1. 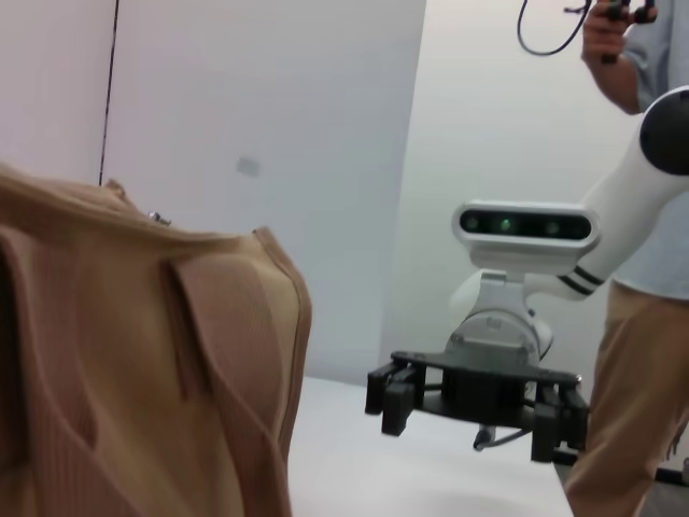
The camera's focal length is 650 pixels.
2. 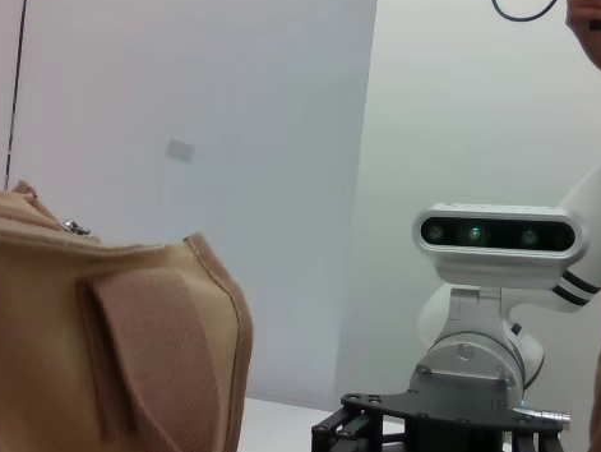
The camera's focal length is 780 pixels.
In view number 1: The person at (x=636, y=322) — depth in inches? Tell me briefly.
Maybe 51.2 inches.
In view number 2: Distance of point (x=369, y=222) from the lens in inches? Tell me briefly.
About 83.5 inches from the camera.
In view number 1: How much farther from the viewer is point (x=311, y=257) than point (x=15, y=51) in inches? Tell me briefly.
7.6 inches more distance.
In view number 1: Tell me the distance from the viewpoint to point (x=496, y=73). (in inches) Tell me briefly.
I'd estimate 79.5 inches.
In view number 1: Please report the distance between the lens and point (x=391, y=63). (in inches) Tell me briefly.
34.8 inches.
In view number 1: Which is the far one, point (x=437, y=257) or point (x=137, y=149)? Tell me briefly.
Point (x=437, y=257).
